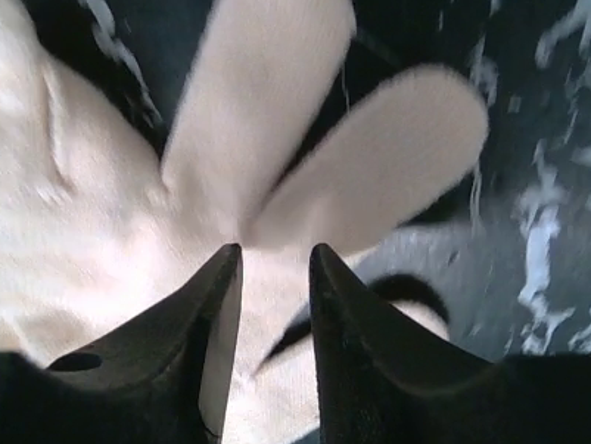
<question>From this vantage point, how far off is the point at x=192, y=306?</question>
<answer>3.9in</answer>
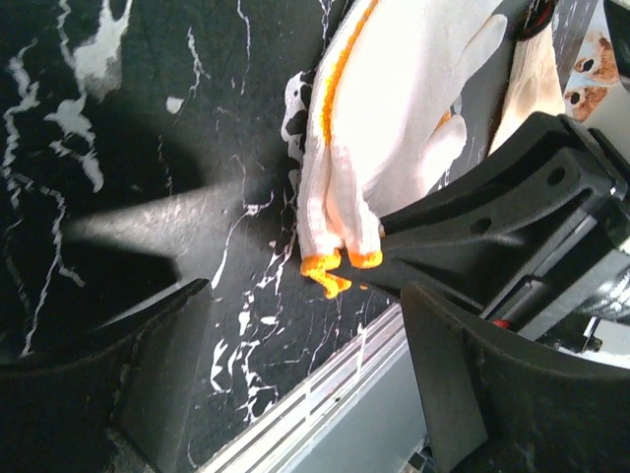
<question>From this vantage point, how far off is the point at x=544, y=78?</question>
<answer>15.2in</answer>
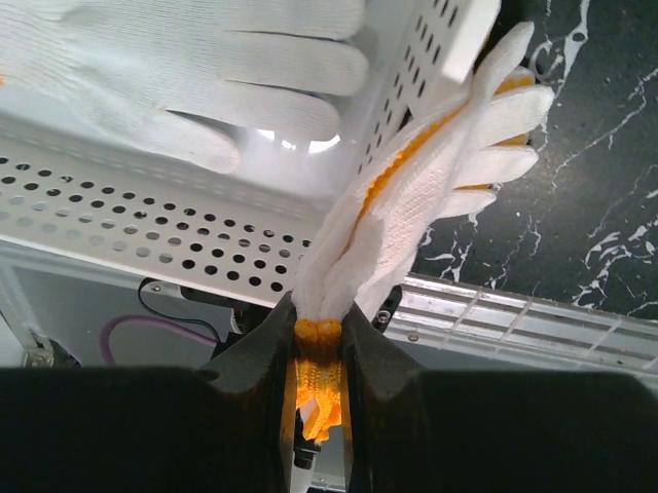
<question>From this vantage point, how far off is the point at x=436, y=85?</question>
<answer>6.6in</answer>
